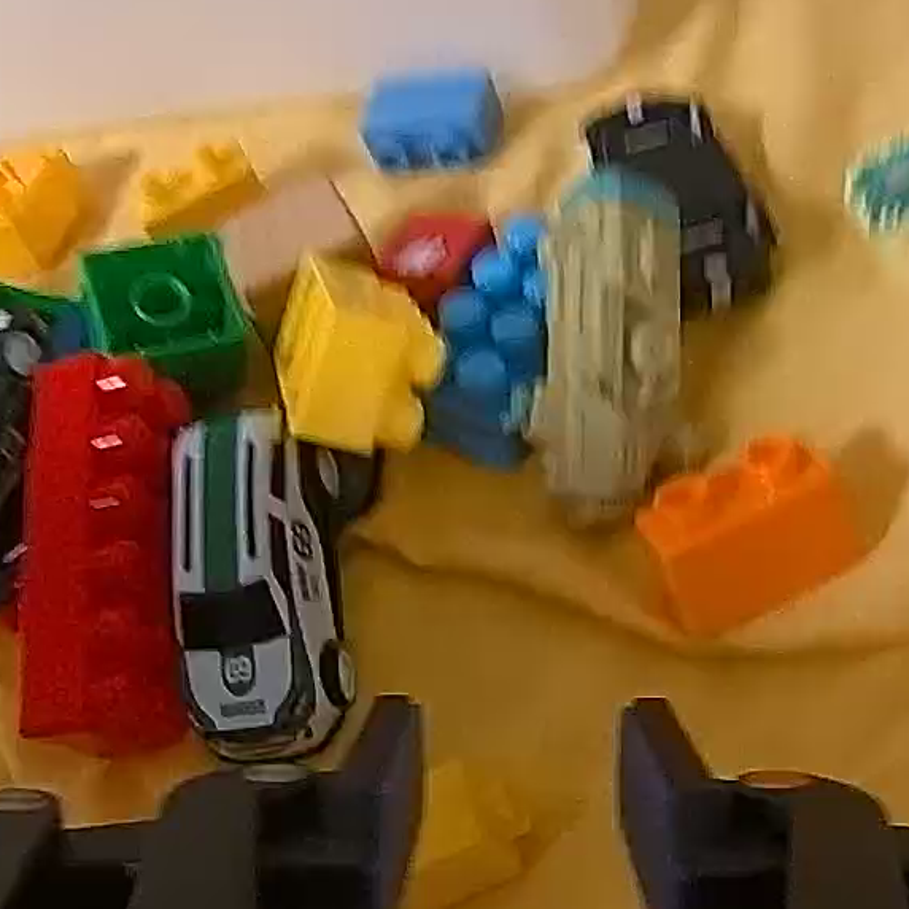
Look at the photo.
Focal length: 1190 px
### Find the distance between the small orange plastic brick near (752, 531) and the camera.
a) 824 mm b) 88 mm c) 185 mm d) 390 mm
c) 185 mm

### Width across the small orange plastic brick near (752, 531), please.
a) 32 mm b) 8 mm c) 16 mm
a) 32 mm

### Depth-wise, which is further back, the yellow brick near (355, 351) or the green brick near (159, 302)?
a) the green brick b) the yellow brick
a) the green brick

